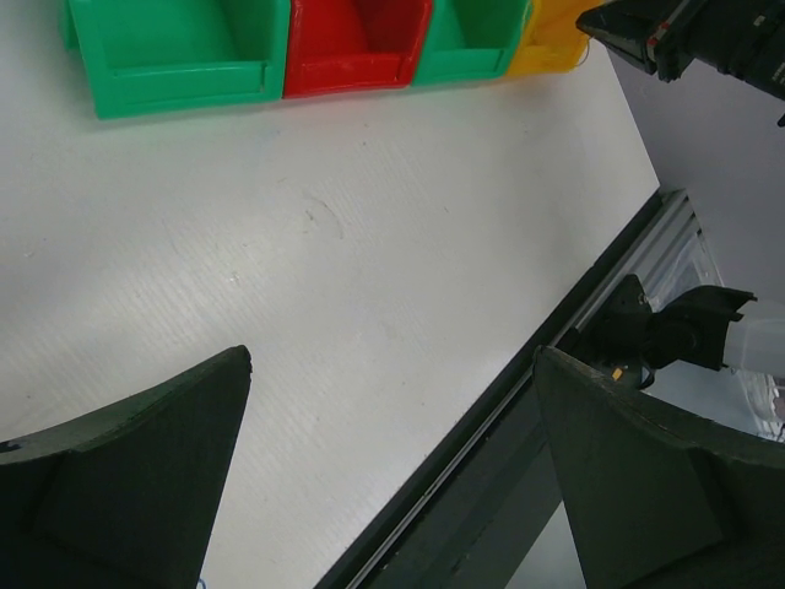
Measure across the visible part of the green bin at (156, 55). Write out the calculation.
Physical span ~ 11.8 cm
Edge pixels: (82, 58), (285, 58)
Span in the image = 285 - 82 = 203 px
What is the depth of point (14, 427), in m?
0.271
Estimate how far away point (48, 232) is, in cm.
28.5
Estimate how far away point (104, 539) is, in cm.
7.6
